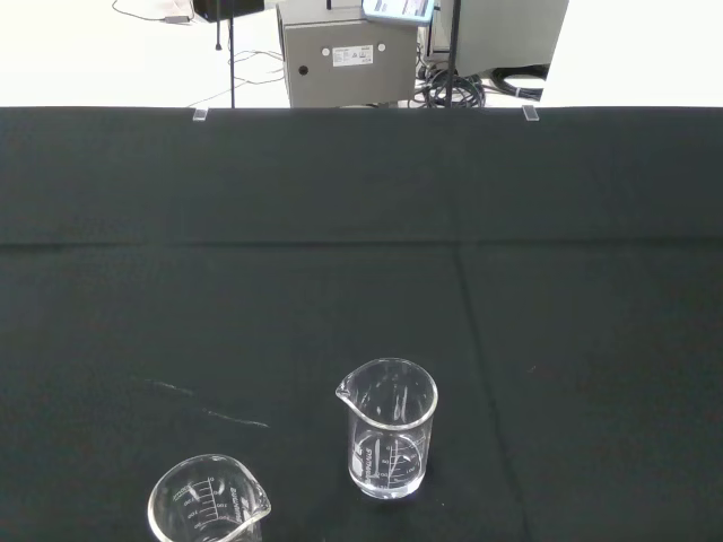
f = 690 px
Seen from the camera, of the spot at (223, 269) and the spot at (296, 33) the further one is the spot at (296, 33).
From where the picture was taken, the spot at (305, 164) is about 94.2 cm away.
The z-distance from the camera to the spot at (496, 88) is 266.8 cm.
The real-world distance between the spot at (68, 503) and the spot at (642, 112) is approximately 95.6 cm.
In camera coordinates, the spot at (68, 503) has a depth of 54.5 cm.
A straight line from the spot at (305, 164) to the spot at (296, 33) would be 131.6 cm long.
The estimated depth of the spot at (642, 112) from the camera is 108.2 cm.
The Euclidean distance from the spot at (496, 88) to the spot at (667, 113) measures 165.2 cm.
